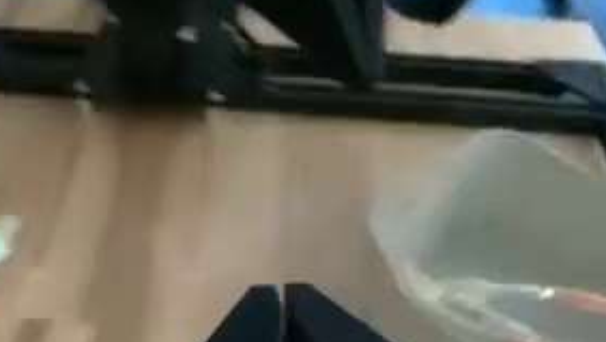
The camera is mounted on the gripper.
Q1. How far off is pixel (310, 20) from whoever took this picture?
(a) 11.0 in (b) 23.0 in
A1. a

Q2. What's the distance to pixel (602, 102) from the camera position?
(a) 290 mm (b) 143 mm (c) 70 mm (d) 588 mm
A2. d

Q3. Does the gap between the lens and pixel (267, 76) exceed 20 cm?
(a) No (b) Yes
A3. b

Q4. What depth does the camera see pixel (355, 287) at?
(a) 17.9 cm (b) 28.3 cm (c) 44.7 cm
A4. c

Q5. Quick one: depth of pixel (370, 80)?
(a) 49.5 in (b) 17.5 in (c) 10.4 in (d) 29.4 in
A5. c

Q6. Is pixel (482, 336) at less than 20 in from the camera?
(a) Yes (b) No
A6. a

